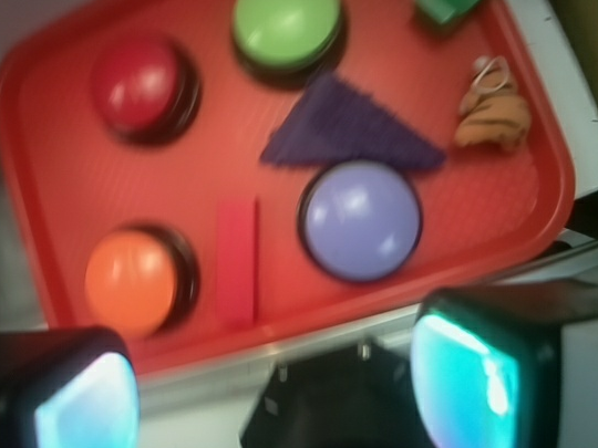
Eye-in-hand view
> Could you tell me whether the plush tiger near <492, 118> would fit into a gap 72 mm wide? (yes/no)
yes
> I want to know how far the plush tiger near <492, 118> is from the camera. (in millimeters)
213 mm
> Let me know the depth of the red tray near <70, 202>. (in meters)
0.302 m
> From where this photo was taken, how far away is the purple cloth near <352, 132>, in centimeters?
25.0 cm
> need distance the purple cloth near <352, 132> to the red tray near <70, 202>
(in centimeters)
23.6 cm
